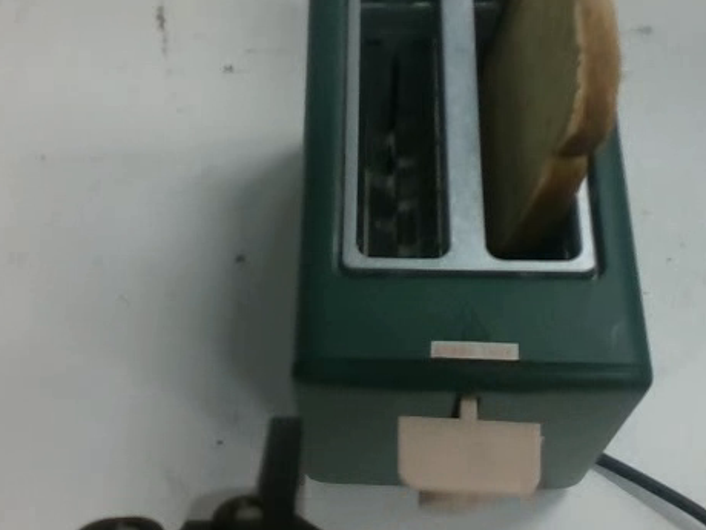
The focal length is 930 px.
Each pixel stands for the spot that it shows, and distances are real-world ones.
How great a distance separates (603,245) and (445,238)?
0.058 m

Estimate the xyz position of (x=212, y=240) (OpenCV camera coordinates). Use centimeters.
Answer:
(-8.1, -1.4, 53.3)

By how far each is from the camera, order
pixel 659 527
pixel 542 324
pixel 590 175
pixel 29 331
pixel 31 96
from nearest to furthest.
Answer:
1. pixel 542 324
2. pixel 590 175
3. pixel 659 527
4. pixel 29 331
5. pixel 31 96

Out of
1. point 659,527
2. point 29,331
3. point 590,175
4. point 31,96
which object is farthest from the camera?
point 31,96

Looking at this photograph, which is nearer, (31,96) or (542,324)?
(542,324)

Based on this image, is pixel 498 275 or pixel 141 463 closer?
pixel 498 275

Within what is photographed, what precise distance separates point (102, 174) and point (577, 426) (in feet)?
1.067

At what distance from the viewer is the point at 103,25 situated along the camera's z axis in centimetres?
60.3

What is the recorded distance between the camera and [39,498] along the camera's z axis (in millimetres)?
467

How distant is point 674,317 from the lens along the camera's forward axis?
1.676 ft

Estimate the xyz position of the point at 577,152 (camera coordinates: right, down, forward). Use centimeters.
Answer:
(8.1, -4.0, 33.5)

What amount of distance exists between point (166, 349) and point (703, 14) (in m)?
0.400

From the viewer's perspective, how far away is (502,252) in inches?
15.09

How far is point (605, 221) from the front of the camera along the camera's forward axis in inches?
13.78

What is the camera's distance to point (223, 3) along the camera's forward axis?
0.611 metres

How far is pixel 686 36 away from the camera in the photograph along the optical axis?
0.598m

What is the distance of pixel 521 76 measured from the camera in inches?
14.65

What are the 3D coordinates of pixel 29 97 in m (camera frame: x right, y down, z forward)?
(-0.199, -0.103, 0.578)

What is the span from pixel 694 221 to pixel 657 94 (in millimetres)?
91

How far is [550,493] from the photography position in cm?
46.7

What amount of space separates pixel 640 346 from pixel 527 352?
4.1 cm

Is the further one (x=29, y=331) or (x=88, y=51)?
(x=88, y=51)

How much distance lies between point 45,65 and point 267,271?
0.672ft
